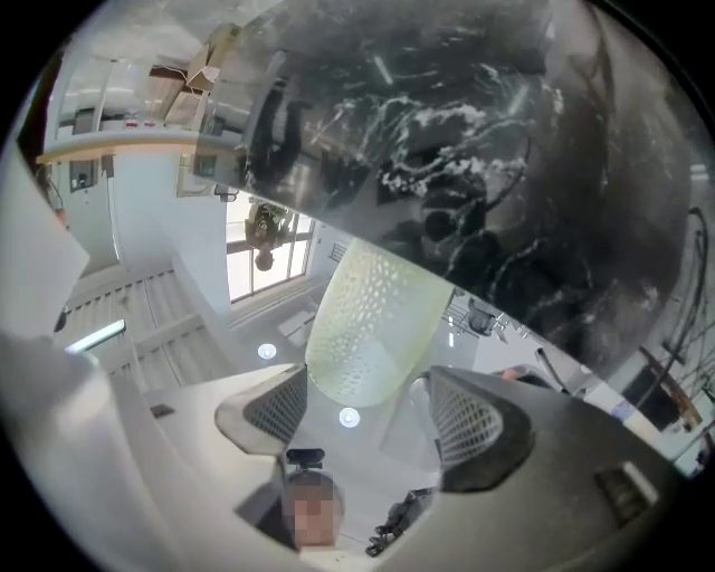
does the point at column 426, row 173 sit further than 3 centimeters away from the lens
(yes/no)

yes

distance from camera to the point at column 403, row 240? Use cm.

roughly 5.4 centimeters

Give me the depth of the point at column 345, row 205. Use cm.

roughly 5.7 centimeters

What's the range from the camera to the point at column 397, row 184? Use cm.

roughly 4.8 centimeters

